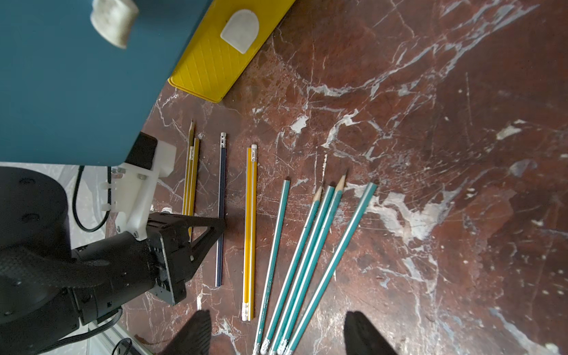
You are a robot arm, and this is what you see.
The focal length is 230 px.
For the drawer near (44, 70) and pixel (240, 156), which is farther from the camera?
pixel (240, 156)

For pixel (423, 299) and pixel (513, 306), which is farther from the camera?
pixel (423, 299)

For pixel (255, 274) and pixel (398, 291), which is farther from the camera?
pixel (255, 274)

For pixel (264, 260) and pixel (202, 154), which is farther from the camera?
pixel (202, 154)

